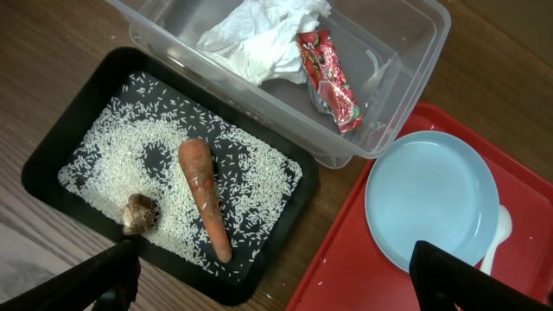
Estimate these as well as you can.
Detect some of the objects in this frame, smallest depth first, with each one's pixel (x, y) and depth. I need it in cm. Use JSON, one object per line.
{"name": "brown root vegetable", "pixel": [139, 213], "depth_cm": 29.4}
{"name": "black tray", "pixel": [39, 174], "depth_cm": 29.5}
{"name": "brown root vegetable", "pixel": [194, 155], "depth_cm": 30.5}
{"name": "white crumpled tissue", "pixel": [256, 41], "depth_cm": 33.9}
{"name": "red tray", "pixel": [348, 271], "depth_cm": 34.8}
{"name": "red snack wrapper", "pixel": [330, 92], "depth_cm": 35.5}
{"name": "light blue plate", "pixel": [433, 187], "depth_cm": 37.2}
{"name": "white plastic spoon", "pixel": [505, 225], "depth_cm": 37.2}
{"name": "clear plastic container", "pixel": [388, 51], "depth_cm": 37.7}

